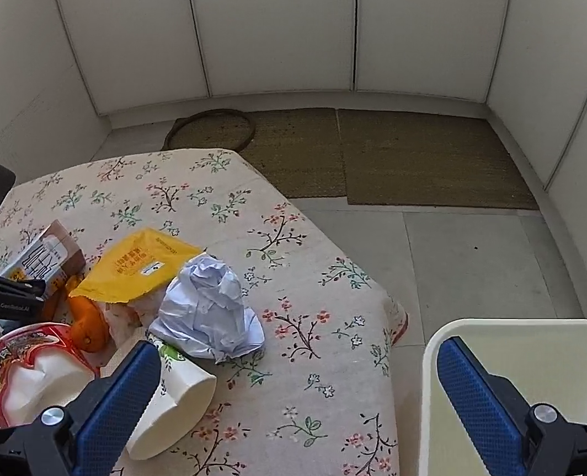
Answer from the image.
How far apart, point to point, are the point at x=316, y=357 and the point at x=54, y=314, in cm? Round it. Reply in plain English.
I get 25 cm.

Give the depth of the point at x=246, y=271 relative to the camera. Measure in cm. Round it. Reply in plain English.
I'd estimate 30 cm.

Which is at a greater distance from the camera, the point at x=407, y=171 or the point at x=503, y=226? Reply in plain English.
I think the point at x=407, y=171.

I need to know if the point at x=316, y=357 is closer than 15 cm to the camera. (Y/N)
N.

